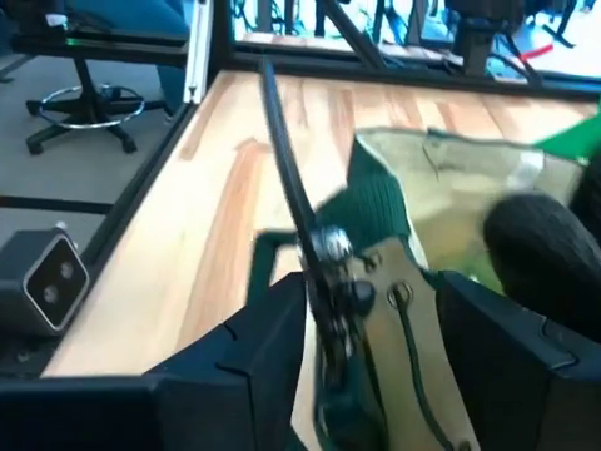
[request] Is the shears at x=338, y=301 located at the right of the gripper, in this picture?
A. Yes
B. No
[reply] B.
